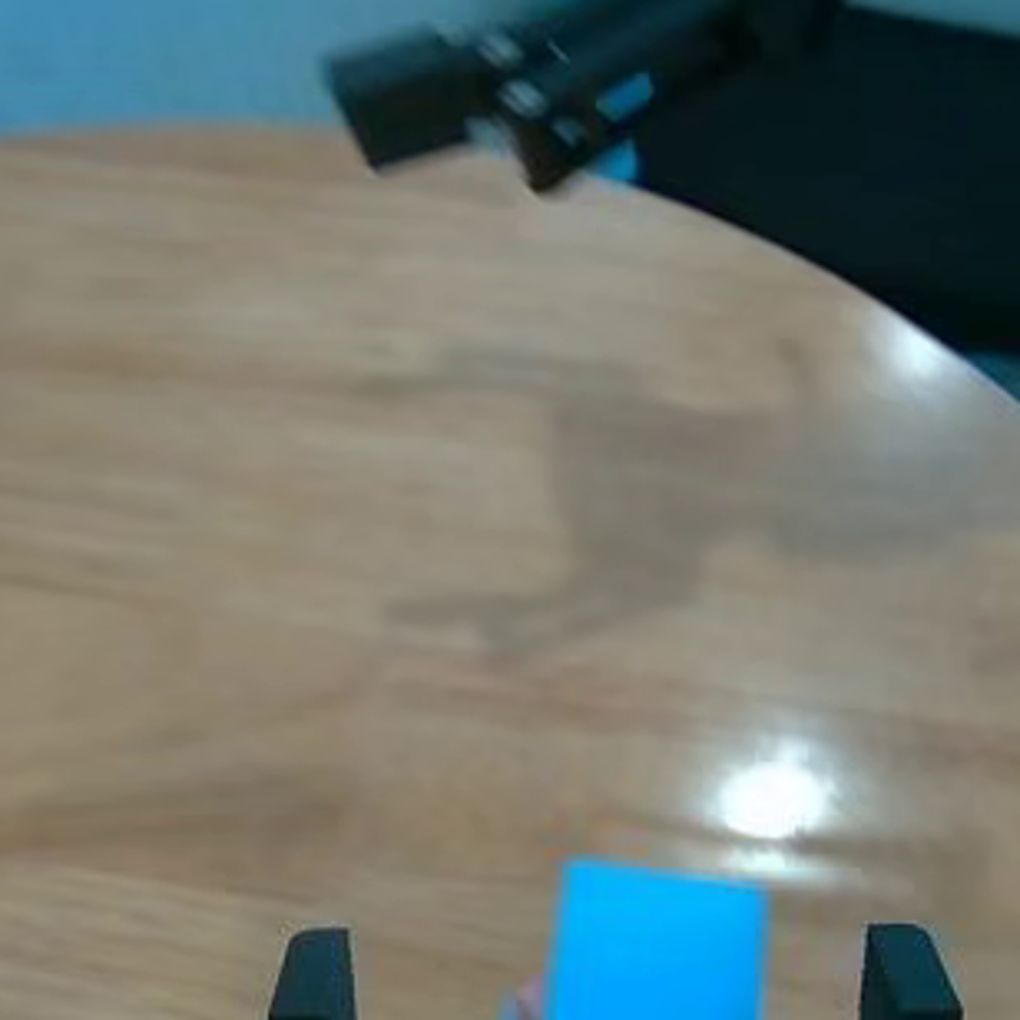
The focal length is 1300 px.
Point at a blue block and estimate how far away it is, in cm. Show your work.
Position in the image: (657, 958)
Endpoints: (552, 988), (755, 1016)
Apparent span = sqrt((755 - 552)^2 + (1016 - 988)^2) = 205 px
Actual span: about 2.9 cm
Distance from the camera = focal length * actual span / apparent span = 1300 * 2.9 / 205 = 18.4 cm
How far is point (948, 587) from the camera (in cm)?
35.3
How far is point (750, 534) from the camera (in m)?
0.36
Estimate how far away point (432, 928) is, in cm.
28.3
